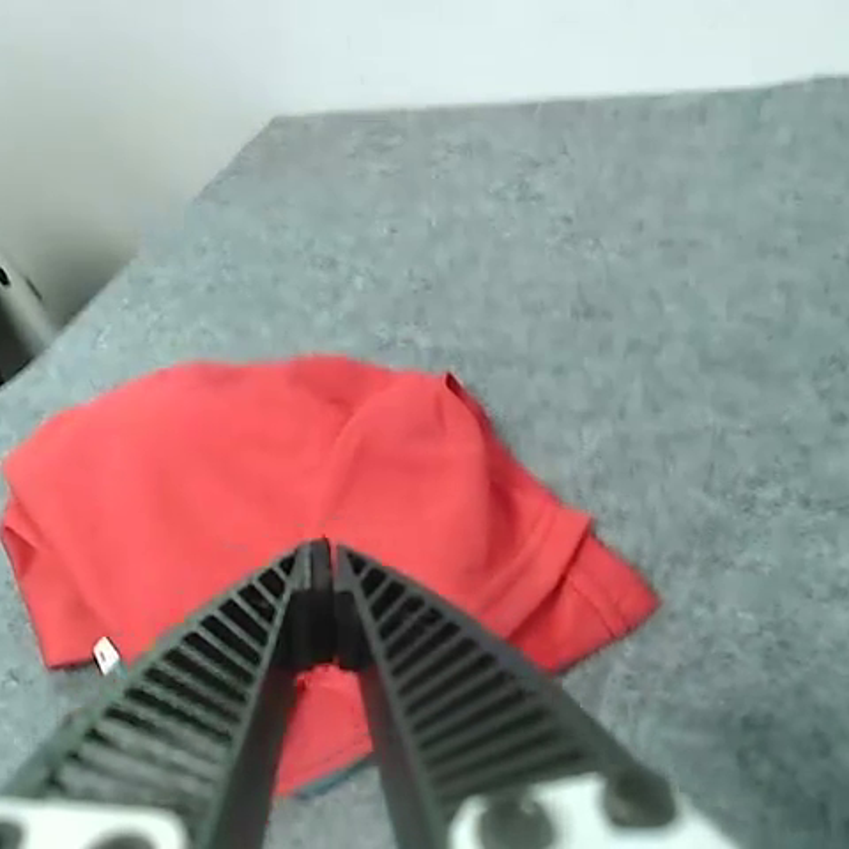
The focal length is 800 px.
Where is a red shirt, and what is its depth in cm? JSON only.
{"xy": [225, 480], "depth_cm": 28.6}
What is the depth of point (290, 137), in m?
0.584
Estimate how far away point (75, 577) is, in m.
0.293
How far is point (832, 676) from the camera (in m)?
0.226
